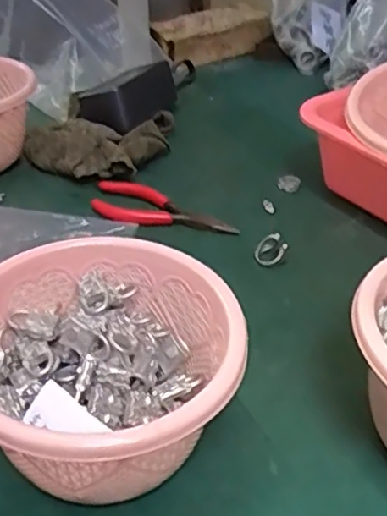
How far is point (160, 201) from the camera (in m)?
0.54
